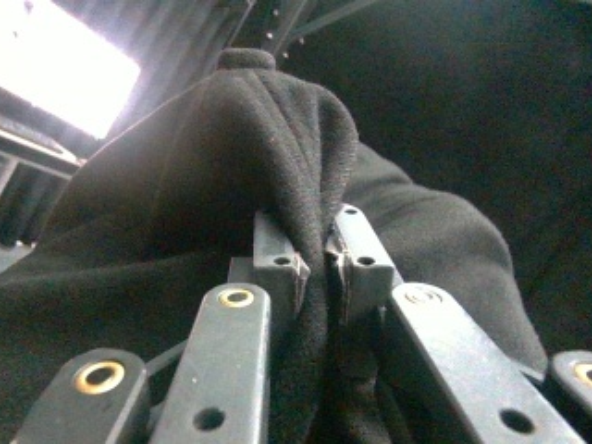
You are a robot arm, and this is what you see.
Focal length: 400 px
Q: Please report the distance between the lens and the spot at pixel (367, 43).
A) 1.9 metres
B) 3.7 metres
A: A
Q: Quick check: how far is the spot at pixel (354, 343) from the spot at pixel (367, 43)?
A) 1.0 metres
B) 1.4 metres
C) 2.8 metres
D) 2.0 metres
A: D
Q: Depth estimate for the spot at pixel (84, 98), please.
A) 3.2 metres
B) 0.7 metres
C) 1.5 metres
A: C
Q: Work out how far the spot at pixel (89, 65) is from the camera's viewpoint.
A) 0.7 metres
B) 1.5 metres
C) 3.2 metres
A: B
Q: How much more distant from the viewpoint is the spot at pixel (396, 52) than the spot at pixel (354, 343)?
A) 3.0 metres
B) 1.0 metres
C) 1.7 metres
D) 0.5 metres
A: C
